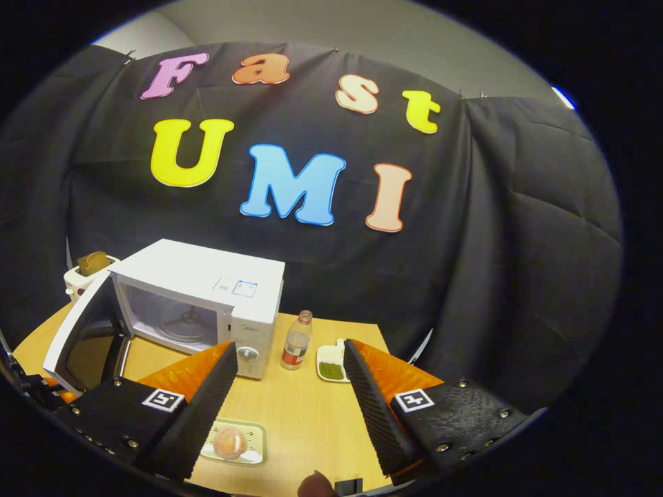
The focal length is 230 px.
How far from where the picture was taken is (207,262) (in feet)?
1.65

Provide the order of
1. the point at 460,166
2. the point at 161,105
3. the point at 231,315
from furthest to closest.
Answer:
the point at 460,166
the point at 161,105
the point at 231,315

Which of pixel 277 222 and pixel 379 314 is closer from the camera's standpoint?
pixel 277 222

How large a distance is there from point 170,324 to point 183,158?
2.059 feet

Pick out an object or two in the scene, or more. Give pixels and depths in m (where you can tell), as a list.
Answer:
- microwave [208,293]: 0.381 m
- tray [255,442]
- wooden table [291,414]: 0.366 m

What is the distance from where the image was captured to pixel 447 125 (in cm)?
77.4

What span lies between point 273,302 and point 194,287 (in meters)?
0.17

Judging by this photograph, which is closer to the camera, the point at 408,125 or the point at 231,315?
the point at 231,315

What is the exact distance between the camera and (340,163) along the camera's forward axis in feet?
2.35

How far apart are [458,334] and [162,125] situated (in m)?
1.43

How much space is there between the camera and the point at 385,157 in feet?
2.46

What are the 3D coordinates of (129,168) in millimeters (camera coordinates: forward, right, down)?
(521, -739, -365)

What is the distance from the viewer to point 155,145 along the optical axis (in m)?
0.53

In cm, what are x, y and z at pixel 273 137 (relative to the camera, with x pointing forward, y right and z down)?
(64.9, -17.8, -43.4)

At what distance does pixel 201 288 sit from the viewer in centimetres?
38.9

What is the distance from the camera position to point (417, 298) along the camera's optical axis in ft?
2.94

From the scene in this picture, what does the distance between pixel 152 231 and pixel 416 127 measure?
1.15m

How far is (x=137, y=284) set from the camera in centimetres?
33.8
